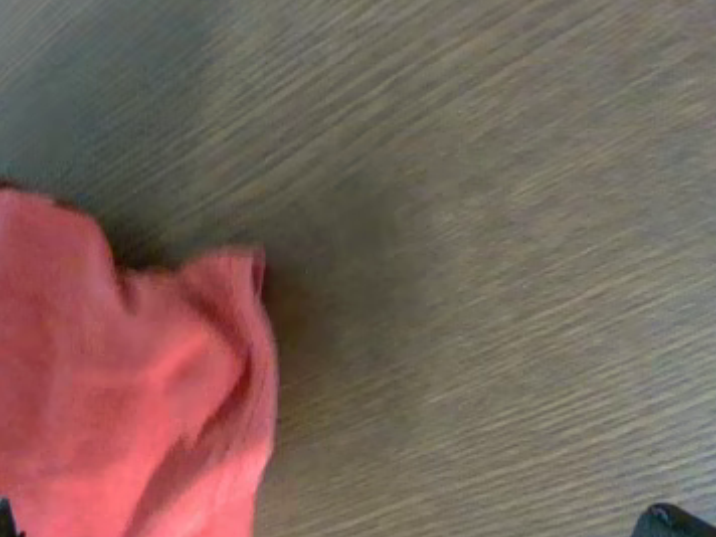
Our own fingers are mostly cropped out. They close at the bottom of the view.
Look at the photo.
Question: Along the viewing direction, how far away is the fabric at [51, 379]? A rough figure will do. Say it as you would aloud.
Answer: twenty-two centimetres

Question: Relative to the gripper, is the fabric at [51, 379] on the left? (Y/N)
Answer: Y

